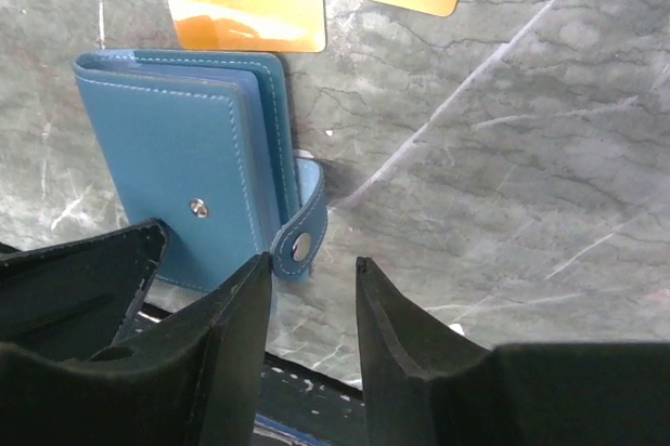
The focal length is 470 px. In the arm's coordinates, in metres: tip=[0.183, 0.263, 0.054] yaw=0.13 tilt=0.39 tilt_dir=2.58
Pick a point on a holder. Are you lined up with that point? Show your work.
Holder: pixel (175, 164)
Spot straight below the gripper: (348, 189)
Error right in the image ~ -0.057 m
Error up in the image ~ 0.017 m
Image right, in the arm's axes = (cos(yaw), sin(yaw)) = (cos(0.13), sin(0.13)) = (0.992, 0.130)
Image up, in the arm's axes = (-sin(yaw), cos(yaw)) = (-0.130, 0.992)
Move = error right * image right + error up * image up = -0.057 * (0.992, 0.130) + 0.017 * (-0.130, 0.992) = (-0.059, 0.009) m
Goal = tip + move = (0.183, 0.263) + (-0.059, 0.009) = (0.124, 0.272) m
Distance to move = sqrt((-0.059)**2 + 0.009**2) = 0.060 m
Lined up (within 0.02 m)? 0.060 >= 0.02, so no
